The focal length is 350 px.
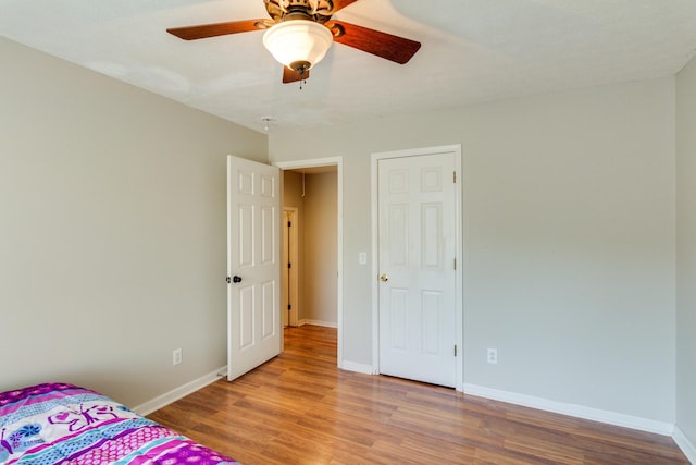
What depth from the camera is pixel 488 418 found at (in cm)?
255

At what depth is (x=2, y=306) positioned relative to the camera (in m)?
1.89

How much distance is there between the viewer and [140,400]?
2.58 meters

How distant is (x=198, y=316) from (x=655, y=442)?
345cm

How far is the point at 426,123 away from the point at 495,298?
1.60 metres

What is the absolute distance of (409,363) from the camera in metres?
3.21

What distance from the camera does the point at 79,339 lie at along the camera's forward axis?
222cm

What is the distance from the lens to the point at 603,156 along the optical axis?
98.5 inches

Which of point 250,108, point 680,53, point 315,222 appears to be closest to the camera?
point 680,53

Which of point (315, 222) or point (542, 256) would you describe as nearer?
point (542, 256)

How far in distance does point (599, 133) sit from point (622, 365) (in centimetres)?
165

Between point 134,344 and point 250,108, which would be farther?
point 250,108

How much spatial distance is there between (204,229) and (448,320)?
7.50 feet

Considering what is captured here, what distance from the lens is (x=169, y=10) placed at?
164cm

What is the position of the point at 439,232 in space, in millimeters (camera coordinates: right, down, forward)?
(805, 0, 3061)

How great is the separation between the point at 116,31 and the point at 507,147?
8.82 feet

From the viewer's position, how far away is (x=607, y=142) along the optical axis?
249cm

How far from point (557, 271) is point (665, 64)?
4.83 feet

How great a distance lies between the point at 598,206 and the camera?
2516 mm

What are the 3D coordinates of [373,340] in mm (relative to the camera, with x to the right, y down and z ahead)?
(244, 1030, 3340)

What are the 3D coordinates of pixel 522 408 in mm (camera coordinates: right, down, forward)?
(1339, 1352, 2680)

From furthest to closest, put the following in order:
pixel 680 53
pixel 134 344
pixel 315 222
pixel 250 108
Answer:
pixel 315 222 > pixel 250 108 > pixel 134 344 > pixel 680 53

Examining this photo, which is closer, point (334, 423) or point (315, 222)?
point (334, 423)
